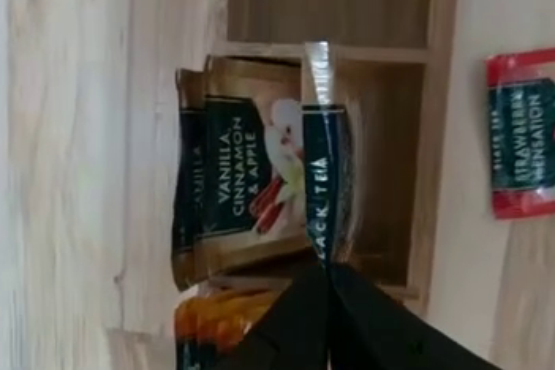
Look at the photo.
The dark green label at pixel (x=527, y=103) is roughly 2.4 centimeters across.
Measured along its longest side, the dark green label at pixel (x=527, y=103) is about 4.2 centimeters.
